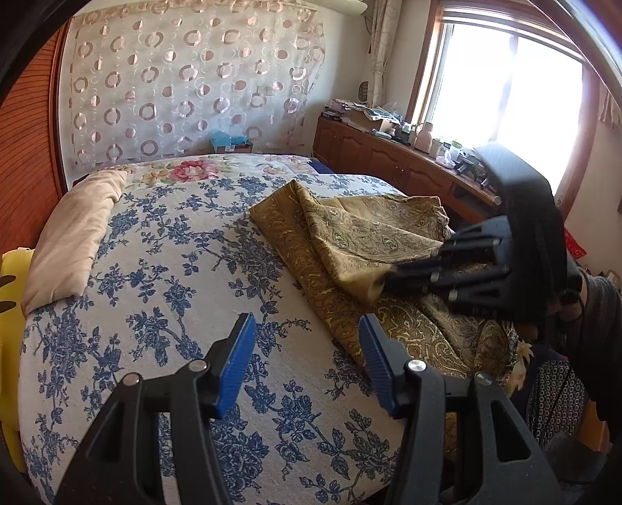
[request] Measure how far the spot at pixel (x=441, y=231) and the spot at pixel (x=435, y=350) are from each other.
a) 236 mm
b) 343 mm
c) 163 mm
[reply] a) 236 mm
[request] I'd like to know which is nearer the camera: the spot at pixel (x=436, y=345) or the spot at pixel (x=297, y=399).
a) the spot at pixel (x=436, y=345)
b) the spot at pixel (x=297, y=399)
[reply] b) the spot at pixel (x=297, y=399)
[request] The spot at pixel (x=435, y=350) or the spot at pixel (x=182, y=110), farther from camera?
a) the spot at pixel (x=435, y=350)
b) the spot at pixel (x=182, y=110)
[reply] b) the spot at pixel (x=182, y=110)
[request] If I'm looking through this camera, how far away is the spot at pixel (x=289, y=110)?
a) 854 mm
b) 181 mm
c) 1855 mm
d) 393 mm
[reply] c) 1855 mm
[request] From where this photo was taken, how far away is the spot at pixel (x=318, y=361)?
a) 312 mm
b) 177 mm
c) 974 mm
d) 552 mm
[reply] b) 177 mm
